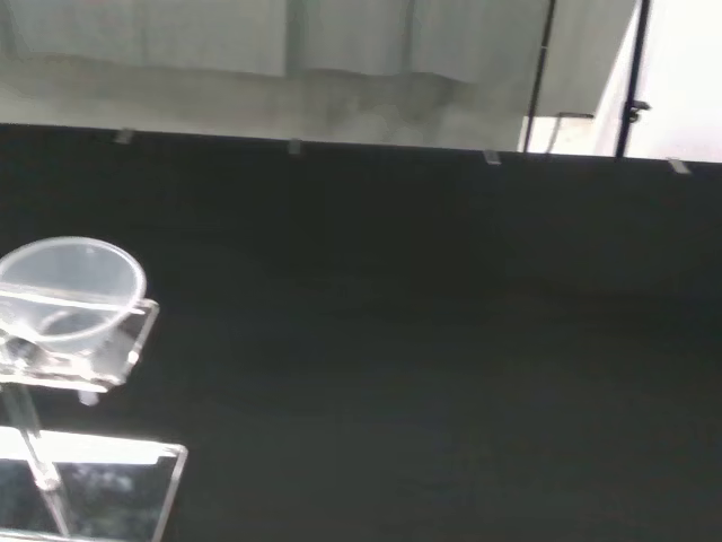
Prompt: Depth to point <667, 444>, please. Measure in centimetres. Just the number.
Response: 63.8

Prompt: Does point <496, 383> appear deeper in the image than point <596, 230>?
Response: No

Prompt: Tell me how far into the scene point <415, 54> sits, measured from the camera. Measure in centimetres. Just the number.
Response: 126.2

Prompt: Taking depth into account, what's the distance between point <502, 378> and point <667, 444> in centimetres? Just the number.
Response: 15.7

Prompt: Please verify whether the lens is less than 60 centimeters from point <287, 194>.
Response: No

Prompt: What's the depth to point <130, 443> in centimetres? Just the number.
Response: 59.4

